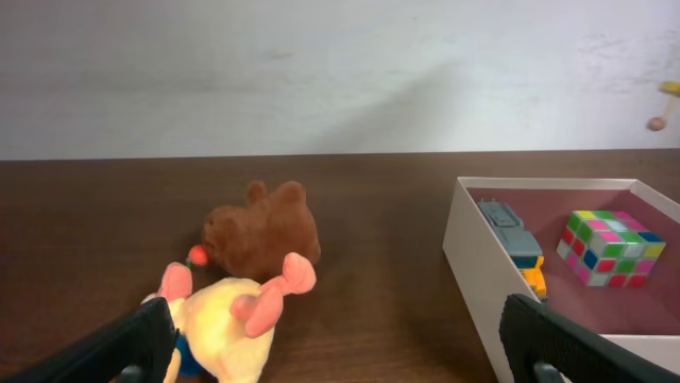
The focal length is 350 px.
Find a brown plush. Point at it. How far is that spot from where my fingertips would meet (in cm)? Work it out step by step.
Where the fingertips would meet: at (337, 314), depth ≈ 9.5 cm
Brown plush: at (258, 232), depth ≈ 32.3 cm
Ahead = object depth - fingertip depth = 32.3 - 9.5 = 22.8 cm
Right of the fingertips ≈ -7.6 cm
Down from the fingertips ≈ 0.4 cm
Straight-line distance = sqrt(ahead^2 + right^2 + down^2) = sqrt(22.8^2 + (-7.6)^2 + 0.4^2) = 24.0 cm
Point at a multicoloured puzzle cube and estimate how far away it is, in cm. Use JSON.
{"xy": [610, 249], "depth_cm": 32.2}
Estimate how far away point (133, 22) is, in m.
0.499
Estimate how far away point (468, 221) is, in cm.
32.1
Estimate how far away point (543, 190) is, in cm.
35.8
